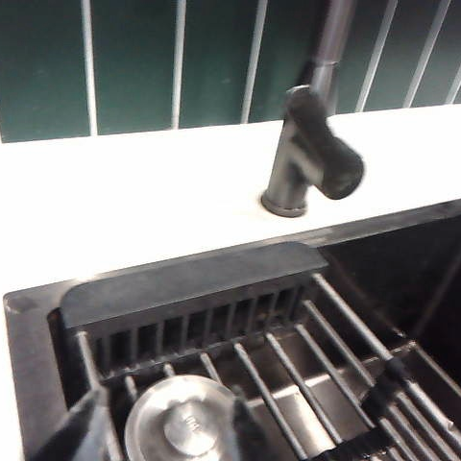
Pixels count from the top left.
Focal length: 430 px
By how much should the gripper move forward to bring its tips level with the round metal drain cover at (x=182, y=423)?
~0.13 m
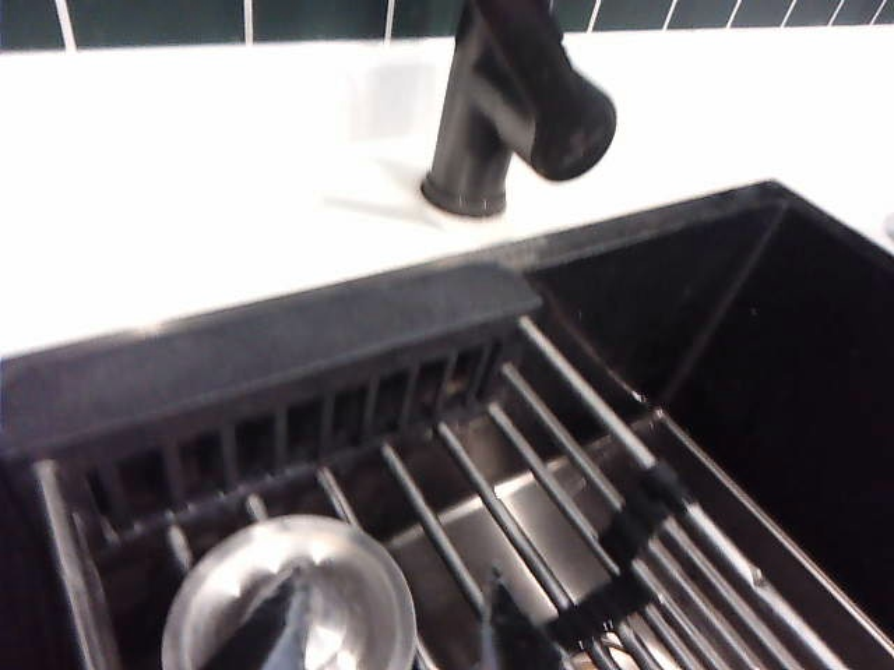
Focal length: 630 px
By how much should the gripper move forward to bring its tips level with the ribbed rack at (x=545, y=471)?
~0.17 m
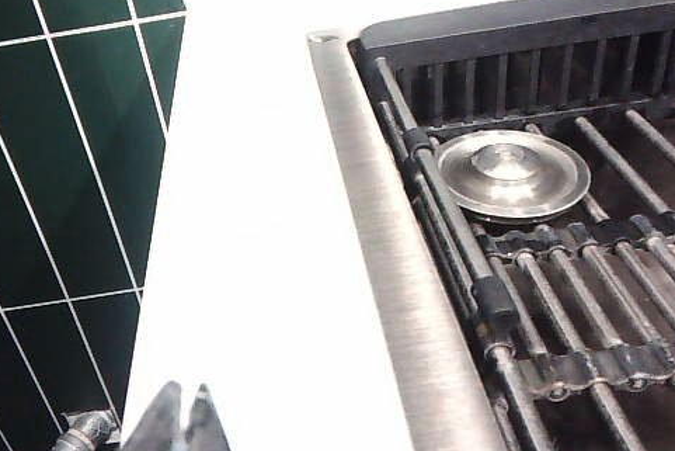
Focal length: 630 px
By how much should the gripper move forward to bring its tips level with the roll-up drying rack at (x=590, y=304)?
~0.16 m
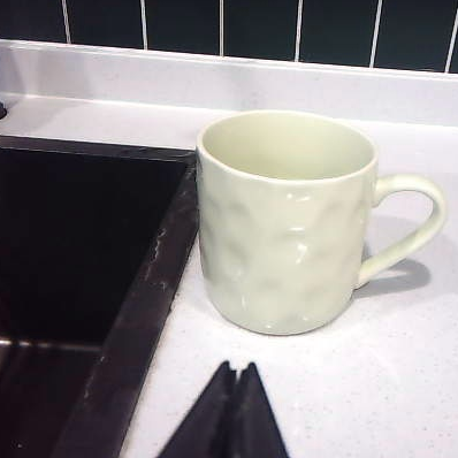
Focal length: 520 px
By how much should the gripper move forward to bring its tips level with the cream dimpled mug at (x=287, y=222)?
~0.13 m
